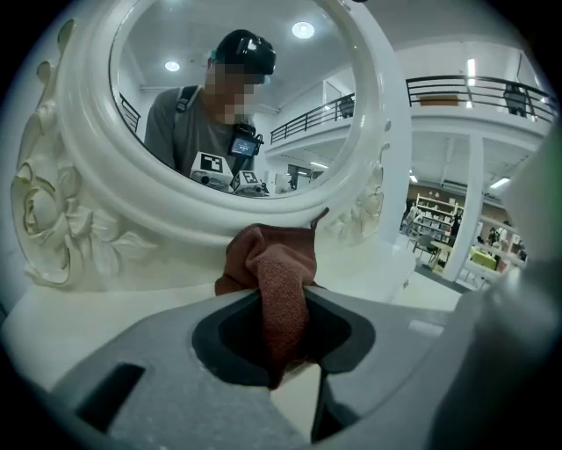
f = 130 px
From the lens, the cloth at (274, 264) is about one hundred three millimetres away.
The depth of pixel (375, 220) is two hundred ninety-three millimetres.
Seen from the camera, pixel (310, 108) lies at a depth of three thousand eight hundred eighty-six millimetres.
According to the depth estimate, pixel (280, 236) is one hundred thirty millimetres from the camera.
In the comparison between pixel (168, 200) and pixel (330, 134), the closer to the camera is pixel (168, 200).
